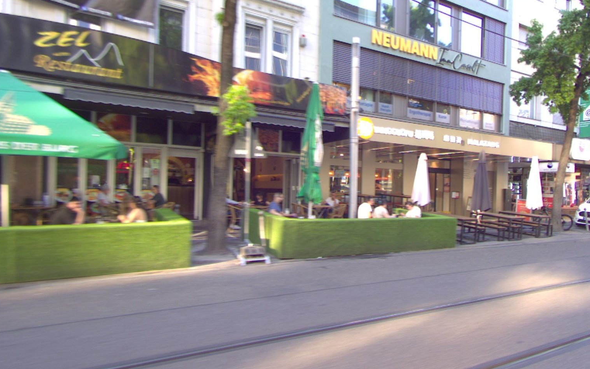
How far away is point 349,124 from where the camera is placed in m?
11.6

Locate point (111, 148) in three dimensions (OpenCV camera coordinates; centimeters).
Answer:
(-299, -57, 645)

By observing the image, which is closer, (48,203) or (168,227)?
(168,227)

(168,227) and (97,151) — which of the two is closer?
(97,151)

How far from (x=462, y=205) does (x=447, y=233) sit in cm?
889

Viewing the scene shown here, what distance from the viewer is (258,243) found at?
9248 mm

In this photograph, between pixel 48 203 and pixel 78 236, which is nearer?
pixel 78 236

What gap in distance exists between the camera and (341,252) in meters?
8.94

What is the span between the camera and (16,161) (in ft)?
35.4

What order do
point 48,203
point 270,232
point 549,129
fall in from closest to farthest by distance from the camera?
point 270,232 → point 48,203 → point 549,129

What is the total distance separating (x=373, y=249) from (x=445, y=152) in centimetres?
1196

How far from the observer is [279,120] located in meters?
11.4

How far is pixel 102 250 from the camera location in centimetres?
671

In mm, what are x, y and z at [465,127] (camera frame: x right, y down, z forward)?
(6914, -2210, 15045)

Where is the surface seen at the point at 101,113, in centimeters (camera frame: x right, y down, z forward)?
(-568, -202, 1168)

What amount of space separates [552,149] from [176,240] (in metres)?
18.3

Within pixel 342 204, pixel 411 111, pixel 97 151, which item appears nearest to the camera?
pixel 97 151

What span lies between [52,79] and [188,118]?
13.6ft

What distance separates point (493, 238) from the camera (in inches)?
468

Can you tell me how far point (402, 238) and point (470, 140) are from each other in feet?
24.4

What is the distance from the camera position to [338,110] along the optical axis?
1253 centimetres

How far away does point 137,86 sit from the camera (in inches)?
393

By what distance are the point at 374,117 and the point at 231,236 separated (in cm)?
614
